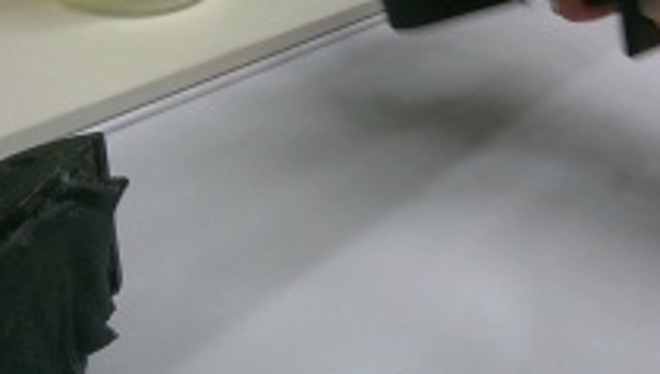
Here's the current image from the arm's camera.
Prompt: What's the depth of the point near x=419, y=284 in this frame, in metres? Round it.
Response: The photo places the point near x=419, y=284 at a depth of 0.21 m.

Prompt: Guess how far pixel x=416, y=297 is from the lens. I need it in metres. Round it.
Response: The camera is separated from pixel x=416, y=297 by 0.21 m.

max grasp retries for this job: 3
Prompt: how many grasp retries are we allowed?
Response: 3 retries

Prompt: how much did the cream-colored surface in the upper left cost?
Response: the photo can't tell me what it cost.

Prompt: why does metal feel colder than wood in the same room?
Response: metal conducts heat away from your skin faster than wood does.

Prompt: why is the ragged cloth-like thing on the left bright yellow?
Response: it isn't, it's dark greenish-black

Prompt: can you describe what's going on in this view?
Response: a plain whitish surface fills most of the view, with soft shadows falling across it. a dark, ragged-edged piece that looks like cloth sits at the left, and a cream surface with a pale rounded thing on it is in the upper left. along the top there are some dark parts and a bit of what looks like a fingertip, all pretty blurry.

